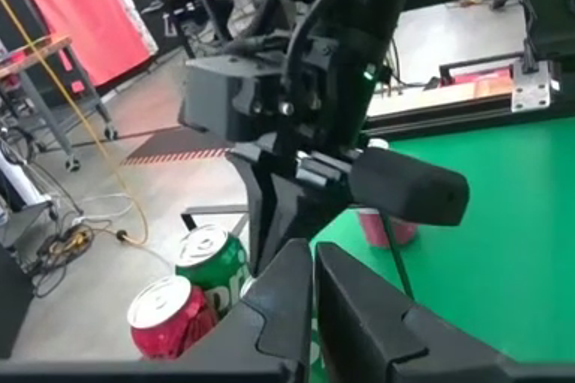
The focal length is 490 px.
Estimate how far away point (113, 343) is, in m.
2.02
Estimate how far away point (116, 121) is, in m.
4.90
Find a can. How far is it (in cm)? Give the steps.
Pixel: (171, 316)
Opposite edges: (134, 344), (200, 290)
Apparent size = sqrt((200 - 134)^2 + (344 - 290)^2) = 85 px
True size: about 6.3 cm
Distance = focal length * true size / apparent size = 490 * 6.3 / 85 = 36.3 cm
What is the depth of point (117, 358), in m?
1.94
